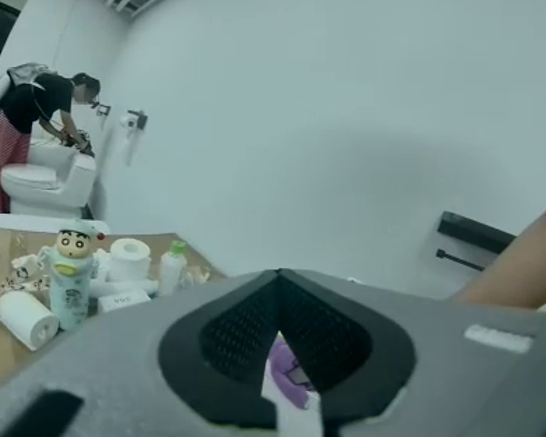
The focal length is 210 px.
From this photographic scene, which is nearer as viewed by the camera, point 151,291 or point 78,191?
point 151,291

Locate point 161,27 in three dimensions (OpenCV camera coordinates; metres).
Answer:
(-1.082, -1.724, 1.302)

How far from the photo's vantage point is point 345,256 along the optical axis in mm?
560

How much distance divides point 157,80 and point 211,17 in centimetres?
60.0

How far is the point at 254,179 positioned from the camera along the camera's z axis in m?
0.709

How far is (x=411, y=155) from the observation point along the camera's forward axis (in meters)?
0.461

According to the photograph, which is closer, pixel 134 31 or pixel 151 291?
pixel 151 291

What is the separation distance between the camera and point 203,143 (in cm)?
85.8

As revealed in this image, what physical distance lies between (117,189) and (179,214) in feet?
2.825

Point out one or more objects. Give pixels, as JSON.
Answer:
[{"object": "purple cloth", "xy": [286, 365]}]

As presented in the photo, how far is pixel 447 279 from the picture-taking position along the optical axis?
1.410 feet

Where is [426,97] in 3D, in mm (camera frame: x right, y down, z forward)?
(416, -300, 422)

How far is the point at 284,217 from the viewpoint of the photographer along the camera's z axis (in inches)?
25.69

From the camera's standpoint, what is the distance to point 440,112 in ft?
1.343

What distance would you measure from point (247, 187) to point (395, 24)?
0.753 metres

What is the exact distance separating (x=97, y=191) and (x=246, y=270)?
1.879 metres

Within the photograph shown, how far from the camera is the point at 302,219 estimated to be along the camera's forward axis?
0.623 m

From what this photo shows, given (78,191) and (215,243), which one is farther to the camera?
(78,191)
